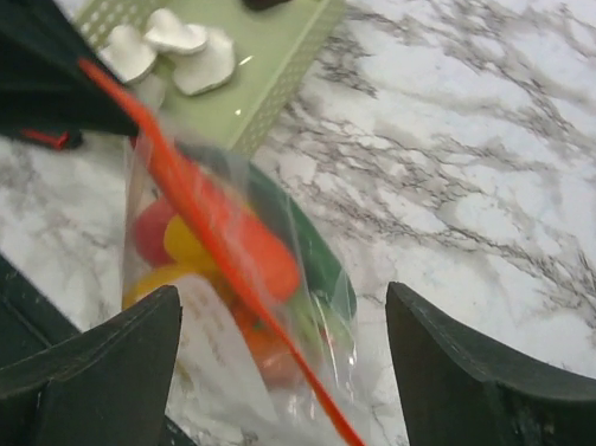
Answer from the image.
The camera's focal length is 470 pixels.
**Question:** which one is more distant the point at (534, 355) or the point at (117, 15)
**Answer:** The point at (117, 15) is deeper.

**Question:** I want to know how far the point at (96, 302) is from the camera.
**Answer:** 43.7 cm or so.

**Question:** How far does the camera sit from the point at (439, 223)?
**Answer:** I'd estimate 45.8 cm.

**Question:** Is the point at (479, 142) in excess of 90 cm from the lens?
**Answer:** nope

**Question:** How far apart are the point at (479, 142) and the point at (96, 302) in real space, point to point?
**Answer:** Somewhere around 41.6 cm.

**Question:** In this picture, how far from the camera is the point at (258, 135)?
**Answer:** Around 46.4 cm.

